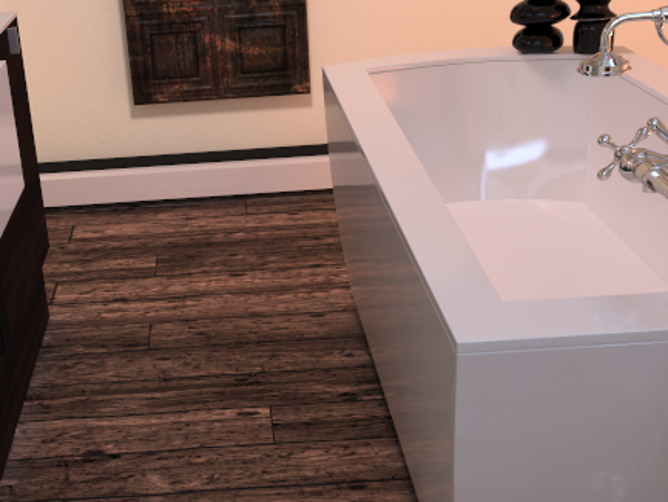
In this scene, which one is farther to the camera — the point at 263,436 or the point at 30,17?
the point at 30,17

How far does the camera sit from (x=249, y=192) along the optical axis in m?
4.97

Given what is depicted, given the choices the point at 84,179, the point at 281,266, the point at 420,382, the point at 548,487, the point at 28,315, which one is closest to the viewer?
the point at 548,487

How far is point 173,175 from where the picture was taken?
4928 millimetres

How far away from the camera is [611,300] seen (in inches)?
73.6

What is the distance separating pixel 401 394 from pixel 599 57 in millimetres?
809

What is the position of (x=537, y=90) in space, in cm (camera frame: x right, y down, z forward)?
(53, -42, 374)

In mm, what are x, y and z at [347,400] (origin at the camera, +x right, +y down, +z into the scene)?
(33, 352, 3219)

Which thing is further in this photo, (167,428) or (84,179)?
(84,179)

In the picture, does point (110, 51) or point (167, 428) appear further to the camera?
point (110, 51)

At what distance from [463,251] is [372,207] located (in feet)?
1.89

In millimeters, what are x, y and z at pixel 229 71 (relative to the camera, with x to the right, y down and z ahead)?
(-382, -643, 5011)

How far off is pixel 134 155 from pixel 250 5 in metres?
0.70

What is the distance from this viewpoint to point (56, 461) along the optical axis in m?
2.95

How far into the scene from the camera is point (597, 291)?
3.01 meters

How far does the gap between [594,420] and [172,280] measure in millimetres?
2452

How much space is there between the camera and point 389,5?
505cm

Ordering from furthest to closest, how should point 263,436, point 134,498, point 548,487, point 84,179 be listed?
point 84,179, point 263,436, point 134,498, point 548,487

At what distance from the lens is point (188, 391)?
130 inches

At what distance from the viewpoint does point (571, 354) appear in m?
1.77

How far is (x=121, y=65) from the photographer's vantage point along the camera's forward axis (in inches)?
198

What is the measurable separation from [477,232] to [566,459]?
163 cm

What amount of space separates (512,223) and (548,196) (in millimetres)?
237
